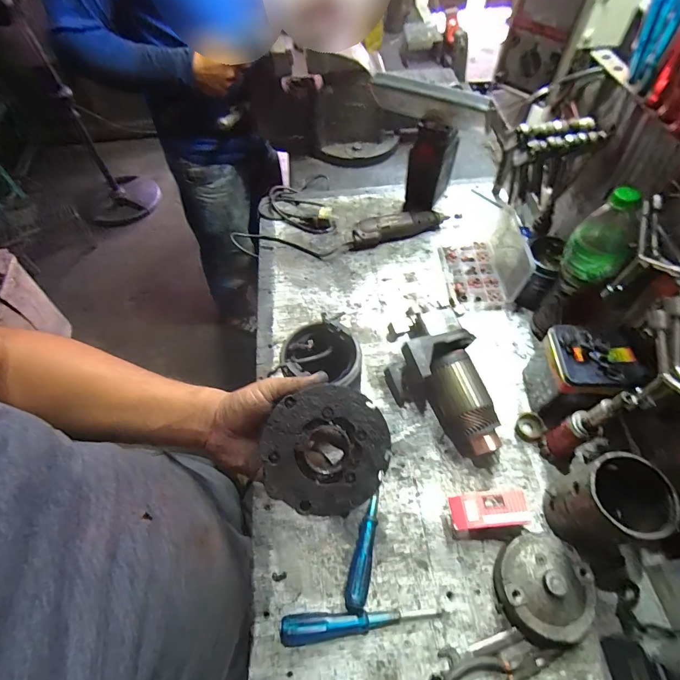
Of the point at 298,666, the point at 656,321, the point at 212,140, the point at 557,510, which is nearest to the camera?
the point at 656,321

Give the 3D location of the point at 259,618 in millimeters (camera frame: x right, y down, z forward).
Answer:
(-102, 353, 491)

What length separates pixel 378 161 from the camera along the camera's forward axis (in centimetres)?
104.5

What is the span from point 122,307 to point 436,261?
5.398 ft

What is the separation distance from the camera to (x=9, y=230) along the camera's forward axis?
6.325ft

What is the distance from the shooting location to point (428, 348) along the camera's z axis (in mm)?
547

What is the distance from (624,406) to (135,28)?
1.11 meters

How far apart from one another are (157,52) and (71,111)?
1174 millimetres

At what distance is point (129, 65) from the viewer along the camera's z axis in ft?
2.76

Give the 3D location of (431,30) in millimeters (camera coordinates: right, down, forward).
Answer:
(340, -1147, 1441)

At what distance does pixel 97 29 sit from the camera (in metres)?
0.75

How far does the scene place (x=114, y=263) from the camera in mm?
1952

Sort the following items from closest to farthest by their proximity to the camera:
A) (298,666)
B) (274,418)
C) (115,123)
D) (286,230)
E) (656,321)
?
(274,418) < (656,321) < (298,666) < (286,230) < (115,123)

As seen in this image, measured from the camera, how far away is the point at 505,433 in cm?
61.1

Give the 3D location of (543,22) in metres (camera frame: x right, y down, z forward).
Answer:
(0.347, -0.542, 0.664)

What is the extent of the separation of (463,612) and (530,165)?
65.7 centimetres

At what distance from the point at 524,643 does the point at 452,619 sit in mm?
85

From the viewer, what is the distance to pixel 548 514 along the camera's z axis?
53.0cm

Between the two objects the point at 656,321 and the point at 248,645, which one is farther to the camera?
the point at 248,645

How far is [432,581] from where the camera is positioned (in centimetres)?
50.6

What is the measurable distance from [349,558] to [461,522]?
158 millimetres

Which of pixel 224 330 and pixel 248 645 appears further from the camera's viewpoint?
pixel 224 330

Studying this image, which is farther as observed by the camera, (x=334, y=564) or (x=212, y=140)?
(x=212, y=140)
